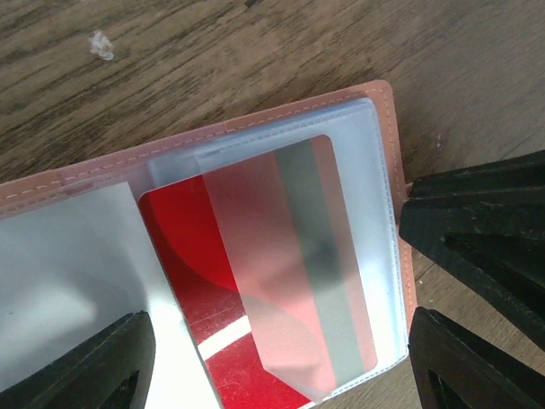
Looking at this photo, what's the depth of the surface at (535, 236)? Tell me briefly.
Roughly 0.090 metres.
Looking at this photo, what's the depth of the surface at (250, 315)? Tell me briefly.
Roughly 0.105 metres.
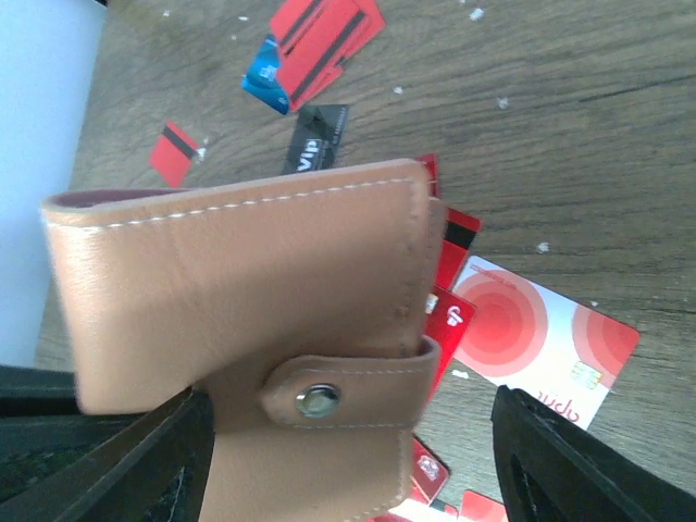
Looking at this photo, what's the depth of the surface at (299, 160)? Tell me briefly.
Roughly 0.330 metres.
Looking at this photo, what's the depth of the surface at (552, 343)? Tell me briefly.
Roughly 0.200 metres.
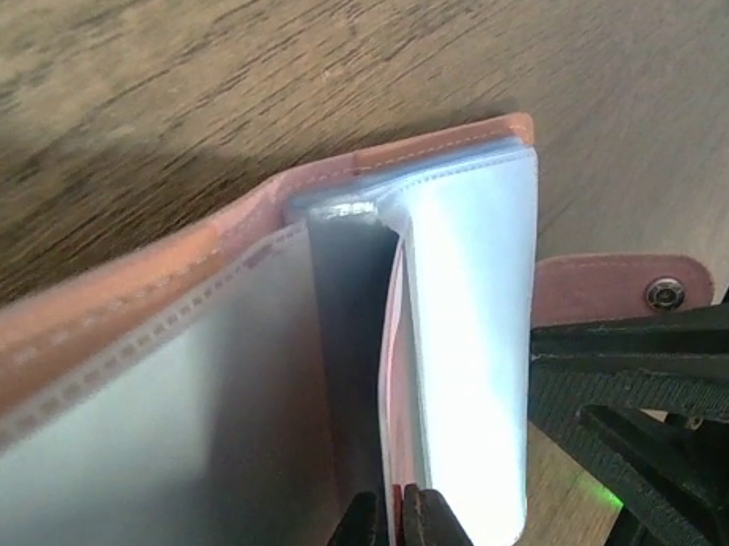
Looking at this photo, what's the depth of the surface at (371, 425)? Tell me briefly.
Roughly 0.112 metres.
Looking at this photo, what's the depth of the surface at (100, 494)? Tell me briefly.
Roughly 0.076 metres.
